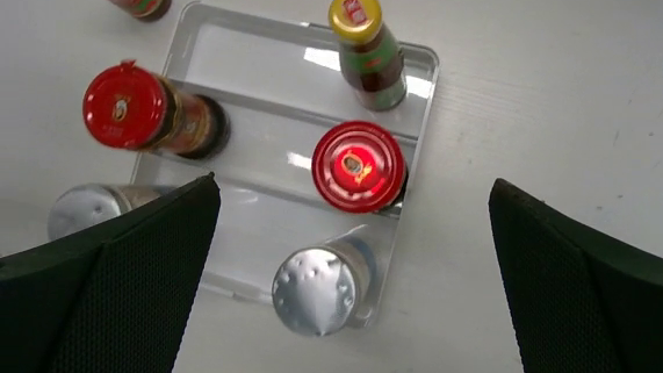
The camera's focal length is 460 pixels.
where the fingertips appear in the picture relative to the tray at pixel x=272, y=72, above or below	below
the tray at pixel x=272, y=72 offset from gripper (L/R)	4.0 in to the left
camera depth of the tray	18.9 in
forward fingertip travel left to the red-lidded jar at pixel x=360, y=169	4.1 in
